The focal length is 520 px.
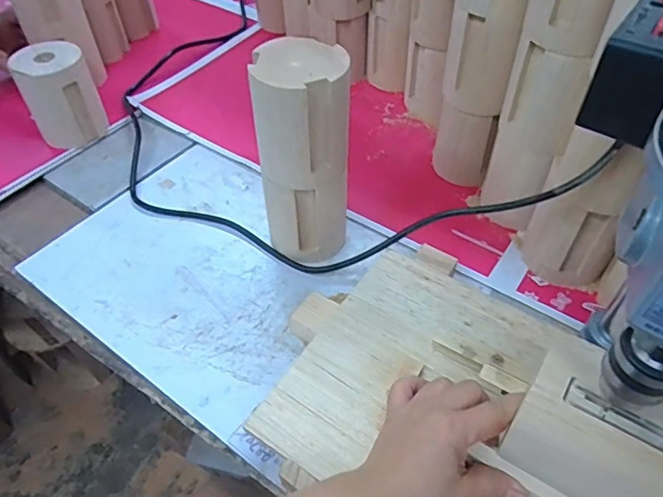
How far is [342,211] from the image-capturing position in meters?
0.509

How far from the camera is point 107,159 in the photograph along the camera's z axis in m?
0.645

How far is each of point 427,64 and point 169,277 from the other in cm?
39.9

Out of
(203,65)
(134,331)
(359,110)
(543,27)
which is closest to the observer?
(543,27)

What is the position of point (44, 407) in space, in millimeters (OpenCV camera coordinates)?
(-649, 361, 1171)

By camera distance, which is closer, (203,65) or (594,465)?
(594,465)

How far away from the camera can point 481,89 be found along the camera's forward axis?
1.656 ft

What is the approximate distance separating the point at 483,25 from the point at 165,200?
1.240 feet

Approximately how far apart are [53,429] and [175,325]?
88.4 cm

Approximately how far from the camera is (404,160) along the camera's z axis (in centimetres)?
62.8

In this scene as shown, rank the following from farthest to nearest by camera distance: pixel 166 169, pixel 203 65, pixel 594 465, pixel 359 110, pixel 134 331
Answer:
pixel 203 65, pixel 359 110, pixel 166 169, pixel 134 331, pixel 594 465

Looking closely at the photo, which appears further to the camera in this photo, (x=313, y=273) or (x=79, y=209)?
(x=79, y=209)

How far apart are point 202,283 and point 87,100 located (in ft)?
0.986

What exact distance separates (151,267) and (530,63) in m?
0.402

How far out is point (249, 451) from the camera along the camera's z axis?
1.312 feet

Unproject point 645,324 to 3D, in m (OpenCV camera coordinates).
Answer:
(0.133, 0.032, 0.219)

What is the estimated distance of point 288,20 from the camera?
0.760 meters

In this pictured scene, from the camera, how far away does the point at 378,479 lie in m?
0.315

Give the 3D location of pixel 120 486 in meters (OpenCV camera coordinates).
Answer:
(-0.426, 0.480, 1.045)

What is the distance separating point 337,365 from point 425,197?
251 millimetres

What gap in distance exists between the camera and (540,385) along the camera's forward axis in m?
0.307

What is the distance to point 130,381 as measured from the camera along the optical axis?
19.02 inches

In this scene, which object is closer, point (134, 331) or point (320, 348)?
point (320, 348)
